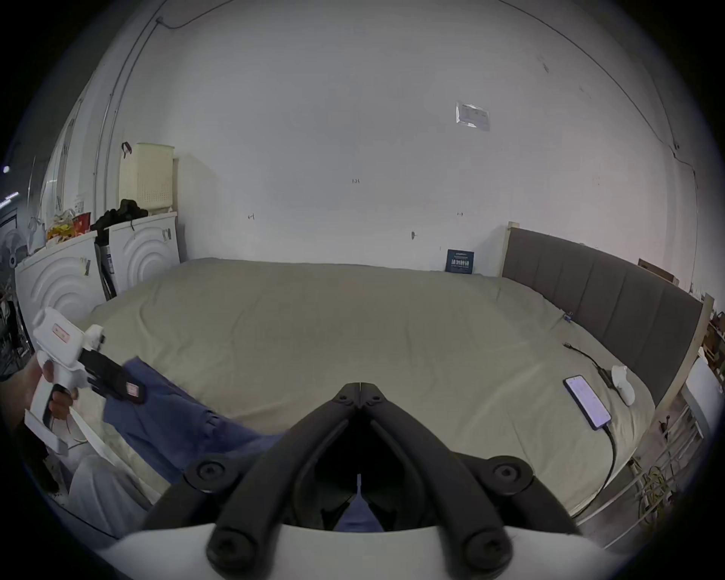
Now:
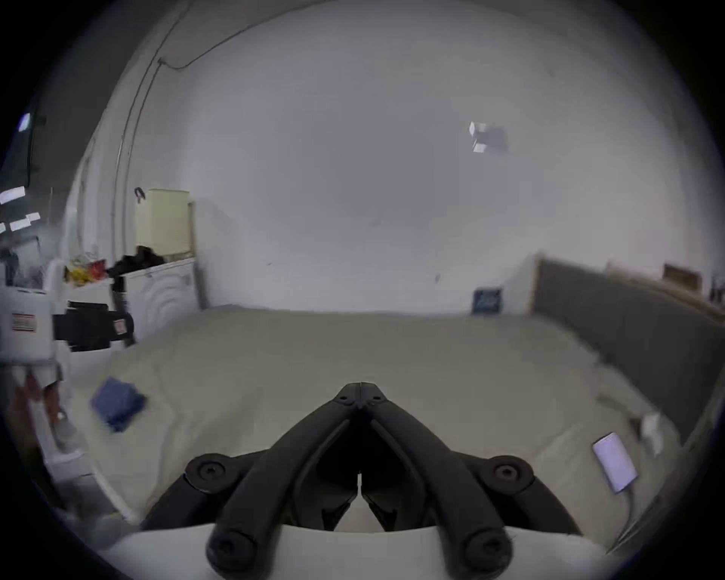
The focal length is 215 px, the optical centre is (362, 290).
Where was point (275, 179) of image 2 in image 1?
[263, 134]
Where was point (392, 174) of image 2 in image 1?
[377, 135]
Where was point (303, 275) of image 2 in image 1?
[284, 227]
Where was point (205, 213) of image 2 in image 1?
[190, 167]
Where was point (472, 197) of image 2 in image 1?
[452, 164]
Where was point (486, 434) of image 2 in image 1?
[457, 361]
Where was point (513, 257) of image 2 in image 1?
[487, 223]
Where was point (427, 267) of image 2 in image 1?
[404, 223]
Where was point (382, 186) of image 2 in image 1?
[367, 146]
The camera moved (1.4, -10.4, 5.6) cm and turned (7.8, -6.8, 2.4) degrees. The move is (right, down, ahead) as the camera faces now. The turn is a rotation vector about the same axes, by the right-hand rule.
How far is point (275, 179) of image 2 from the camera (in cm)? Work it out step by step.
Same point in image 1: (263, 134)
Lens distortion: too large to triangulate
Depth: about 111.2 cm
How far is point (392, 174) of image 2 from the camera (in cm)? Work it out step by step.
Same point in image 1: (377, 135)
Lens distortion: too large to triangulate
Depth: about 104.1 cm
